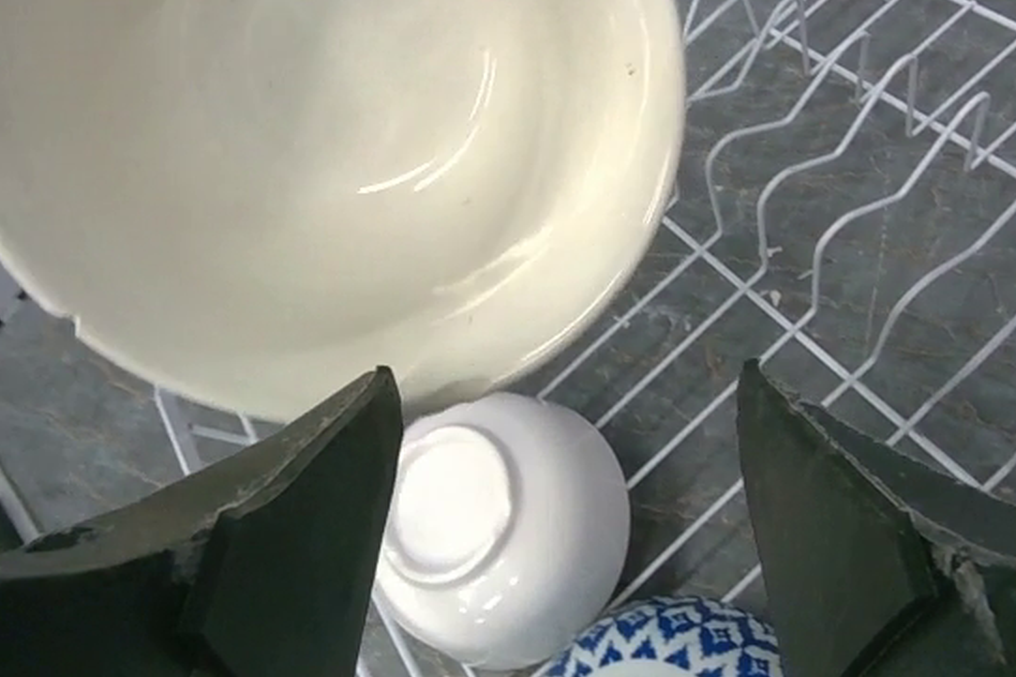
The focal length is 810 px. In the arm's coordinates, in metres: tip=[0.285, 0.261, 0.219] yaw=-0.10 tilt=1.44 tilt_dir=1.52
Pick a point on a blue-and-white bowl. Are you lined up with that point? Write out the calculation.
Blue-and-white bowl: at (670, 670)
Where the gripper would land if lowered vertically: (776, 590)
Gap right in the image ≈ -0.025 m
Gap up in the image ≈ -0.035 m
Image right, in the arm's axes = (cos(yaw), sin(yaw)) = (cos(-0.10), sin(-0.10)) = (0.995, -0.100)
Image up, in the arm's axes = (-sin(yaw), cos(yaw)) = (0.100, 0.995)
Move = gap right × image right + gap up × image up = -0.025 × (0.995, -0.100) + (-0.035) × (0.100, 0.995) = (-0.028, -0.032) m
Goal = tip + move = (0.285, 0.261) + (-0.028, -0.032) = (0.257, 0.229) m
Distance to move = √((-0.028)² + (-0.032)²) = 0.043 m
Lined up (within 0.02 m)? 0.043 ≥ 0.02, so no
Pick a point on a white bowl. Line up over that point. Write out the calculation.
White bowl: at (312, 126)
Where the gripper would land if lowered vertically: (776, 590)
Gap right in the image ≈ -0.040 m
Gap up in the image ≈ 0.048 m
Image right, in the arm's axes = (cos(yaw), sin(yaw)) = (cos(-0.10), sin(-0.10)) = (0.995, -0.100)
Image up, in the arm's axes = (-sin(yaw), cos(yaw)) = (0.100, 0.995)
Move = gap right × image right + gap up × image up = -0.040 × (0.995, -0.100) + 0.048 × (0.100, 0.995) = (-0.035, 0.052) m
Goal = tip + move = (0.285, 0.261) + (-0.035, 0.052) = (0.250, 0.313) m
Distance to move = √((-0.035)² + 0.052²) = 0.063 m
Lined up to begin with (within 0.02 m)? 0.063 ≥ 0.02, so no
